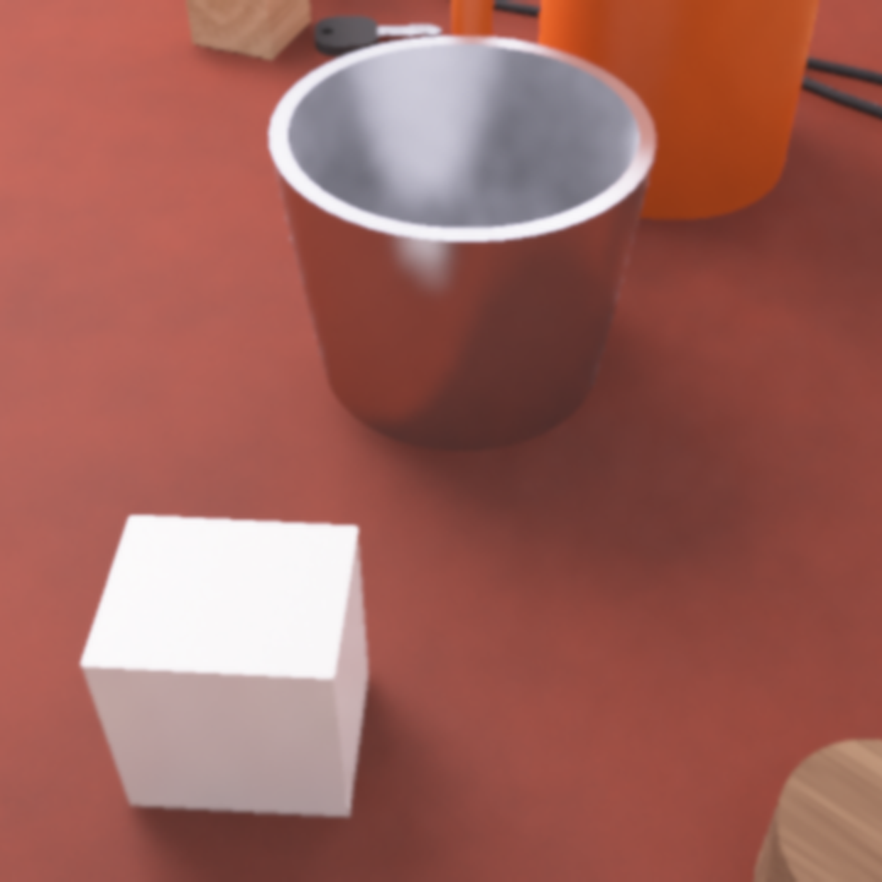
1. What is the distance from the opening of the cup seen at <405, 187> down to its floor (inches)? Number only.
2.1
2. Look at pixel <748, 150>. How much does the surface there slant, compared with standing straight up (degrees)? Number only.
0
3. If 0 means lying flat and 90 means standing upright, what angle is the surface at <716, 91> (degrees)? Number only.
90
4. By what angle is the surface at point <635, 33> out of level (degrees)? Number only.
90
